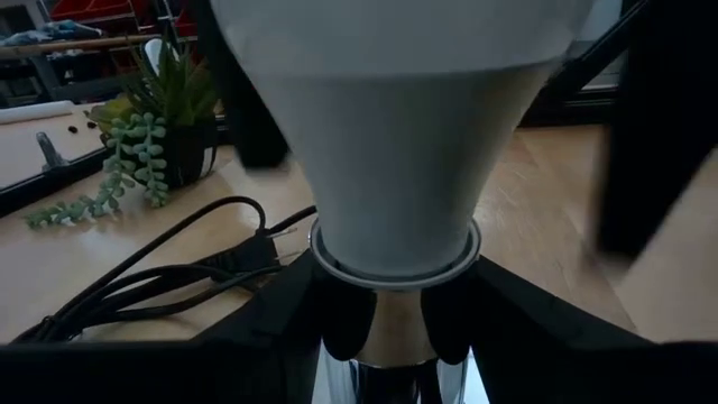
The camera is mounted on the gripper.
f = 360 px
(1) relative position of the lightbulb at [394, 136] wrt fingertips in gripper coords
Measure in centimetres. Roughly is fine. Reply in plain English.
Solution: 0 cm left, 5 cm up and 4 cm back to reach the lightbulb at [394, 136].
(2) How far are the tips of the gripper jaws from the silvery socket at [395, 382], in centimetres? Roughly is fine. Answer in a sentence.
Solution: I'd put it at 3 cm.
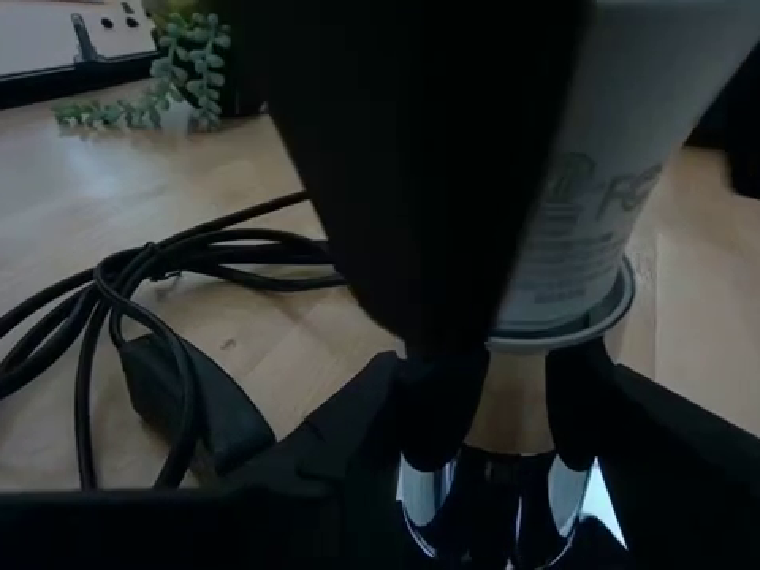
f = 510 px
(3) How far are the tips of the gripper jaws from the chrome socket at [497, 464], in centimetres? Roughly is fine. Answer in a sentence.
Solution: I'd put it at 2 cm.
